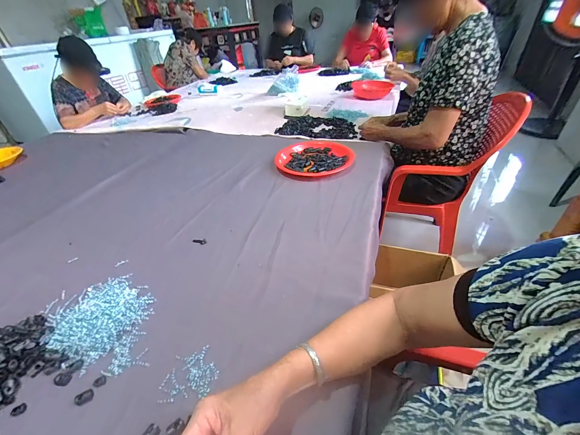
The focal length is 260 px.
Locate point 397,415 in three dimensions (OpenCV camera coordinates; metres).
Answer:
(0.152, 0.282, 0.370)

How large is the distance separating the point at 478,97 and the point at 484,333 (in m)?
0.80

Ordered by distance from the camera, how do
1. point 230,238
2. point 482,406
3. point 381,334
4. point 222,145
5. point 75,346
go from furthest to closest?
point 222,145, point 230,238, point 75,346, point 381,334, point 482,406

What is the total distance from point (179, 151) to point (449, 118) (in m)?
1.19

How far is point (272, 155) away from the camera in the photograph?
4.152 ft

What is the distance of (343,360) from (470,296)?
16.9 centimetres

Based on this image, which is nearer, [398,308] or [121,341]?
[398,308]

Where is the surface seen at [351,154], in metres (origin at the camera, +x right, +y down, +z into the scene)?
(0.209, -0.215, 0.886)

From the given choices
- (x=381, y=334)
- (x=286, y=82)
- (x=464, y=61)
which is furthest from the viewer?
(x=286, y=82)

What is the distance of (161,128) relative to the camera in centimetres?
134.9

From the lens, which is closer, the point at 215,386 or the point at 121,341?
the point at 215,386

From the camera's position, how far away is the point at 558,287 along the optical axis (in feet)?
0.68

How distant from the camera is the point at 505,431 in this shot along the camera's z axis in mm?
207

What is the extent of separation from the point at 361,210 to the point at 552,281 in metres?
0.47

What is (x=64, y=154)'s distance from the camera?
4.223 ft

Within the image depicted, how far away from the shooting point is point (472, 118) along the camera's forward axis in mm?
831

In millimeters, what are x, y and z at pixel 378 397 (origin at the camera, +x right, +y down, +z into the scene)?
(139, 284, 410)

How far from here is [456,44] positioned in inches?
28.77

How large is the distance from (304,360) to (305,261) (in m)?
0.23

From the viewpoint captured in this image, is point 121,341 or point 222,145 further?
point 222,145

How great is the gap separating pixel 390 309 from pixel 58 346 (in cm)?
53.2

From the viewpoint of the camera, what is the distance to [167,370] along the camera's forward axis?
39.3 centimetres

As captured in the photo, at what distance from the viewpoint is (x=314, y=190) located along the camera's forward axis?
2.482ft
